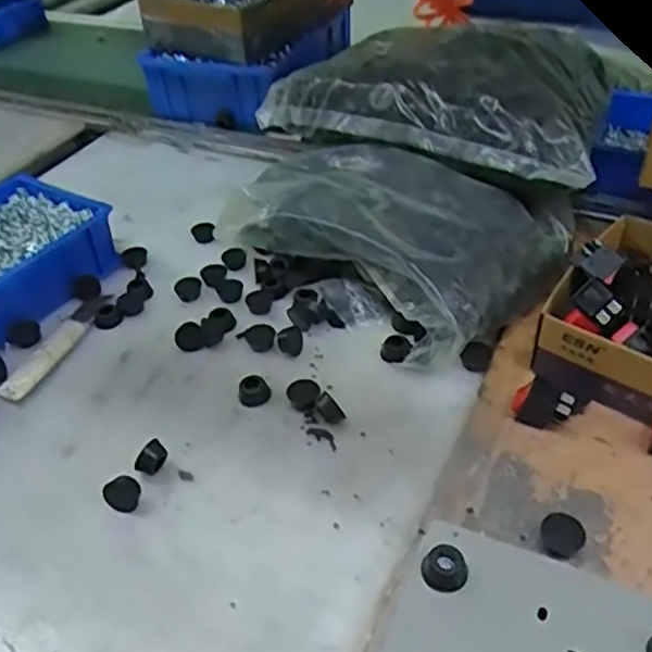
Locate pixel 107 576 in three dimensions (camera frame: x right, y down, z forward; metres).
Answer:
(-0.136, 0.155, 0.425)

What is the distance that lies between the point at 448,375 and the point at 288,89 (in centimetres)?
31.9

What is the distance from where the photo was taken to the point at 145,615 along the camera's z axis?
40.4cm

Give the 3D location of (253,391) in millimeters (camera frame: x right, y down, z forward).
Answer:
(-55, 49, 516)

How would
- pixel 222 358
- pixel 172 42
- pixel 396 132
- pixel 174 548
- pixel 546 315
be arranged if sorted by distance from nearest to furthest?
pixel 174 548 < pixel 546 315 < pixel 222 358 < pixel 396 132 < pixel 172 42

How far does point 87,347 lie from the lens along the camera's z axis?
0.573 metres

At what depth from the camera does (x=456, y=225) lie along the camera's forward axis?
550 millimetres

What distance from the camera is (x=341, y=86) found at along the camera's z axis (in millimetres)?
626

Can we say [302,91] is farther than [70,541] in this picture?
Yes

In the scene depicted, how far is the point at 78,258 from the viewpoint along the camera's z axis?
616 mm

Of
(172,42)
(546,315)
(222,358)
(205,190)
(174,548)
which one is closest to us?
(174,548)

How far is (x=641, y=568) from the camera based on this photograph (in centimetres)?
40.6

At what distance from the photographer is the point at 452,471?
465 millimetres

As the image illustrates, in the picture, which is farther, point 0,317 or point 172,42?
point 172,42

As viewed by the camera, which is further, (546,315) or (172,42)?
(172,42)

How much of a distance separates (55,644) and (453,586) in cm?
22.9

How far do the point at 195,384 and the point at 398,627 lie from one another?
0.249 meters

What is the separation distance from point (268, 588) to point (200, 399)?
163 mm

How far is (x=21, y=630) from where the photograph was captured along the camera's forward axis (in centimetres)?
40.6

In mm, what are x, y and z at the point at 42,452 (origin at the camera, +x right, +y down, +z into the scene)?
(-205, 91, 492)

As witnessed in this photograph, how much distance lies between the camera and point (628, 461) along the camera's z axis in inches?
18.08

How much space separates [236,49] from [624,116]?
1.495 feet

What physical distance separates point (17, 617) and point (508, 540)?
0.982 feet
